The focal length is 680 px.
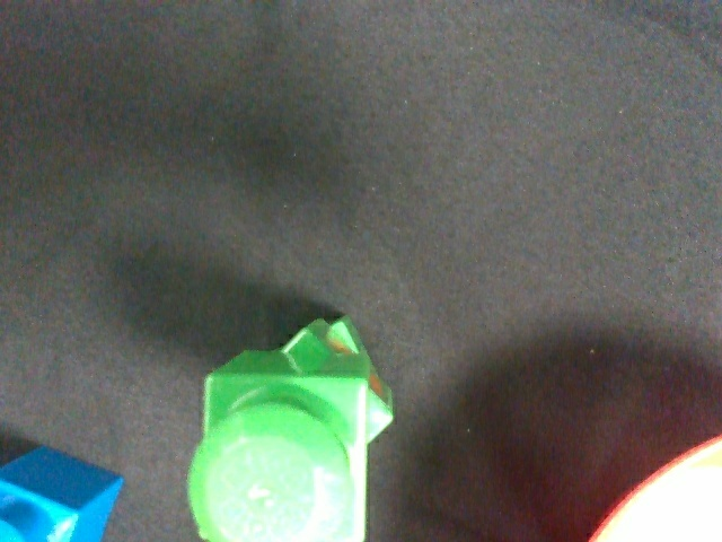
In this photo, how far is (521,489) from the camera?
238 mm

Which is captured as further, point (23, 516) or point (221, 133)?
point (221, 133)

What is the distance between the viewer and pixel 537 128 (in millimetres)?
236

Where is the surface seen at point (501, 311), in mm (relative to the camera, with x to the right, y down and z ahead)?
(48, 13, 237)

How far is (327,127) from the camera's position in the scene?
237 millimetres

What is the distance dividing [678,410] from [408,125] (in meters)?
0.134

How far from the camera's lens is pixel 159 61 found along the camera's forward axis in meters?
0.238

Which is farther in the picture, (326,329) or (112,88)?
(112,88)

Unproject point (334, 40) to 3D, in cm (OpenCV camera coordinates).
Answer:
(-1.0, -8.0, 23.7)

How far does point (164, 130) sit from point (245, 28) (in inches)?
1.76

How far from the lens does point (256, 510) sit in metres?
0.108

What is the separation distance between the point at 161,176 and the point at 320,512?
0.161 metres

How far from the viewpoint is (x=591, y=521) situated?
0.237m

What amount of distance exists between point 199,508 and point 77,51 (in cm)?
18.6

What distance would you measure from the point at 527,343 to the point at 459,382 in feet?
0.088

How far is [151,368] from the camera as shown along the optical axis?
0.239 metres

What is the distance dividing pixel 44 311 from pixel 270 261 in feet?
0.262

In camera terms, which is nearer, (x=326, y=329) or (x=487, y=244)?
(x=326, y=329)

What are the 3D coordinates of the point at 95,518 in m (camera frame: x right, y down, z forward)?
(-0.087, 0.080, 0.225)

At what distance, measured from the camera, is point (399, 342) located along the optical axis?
0.238 metres

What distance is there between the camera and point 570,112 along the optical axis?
236 millimetres
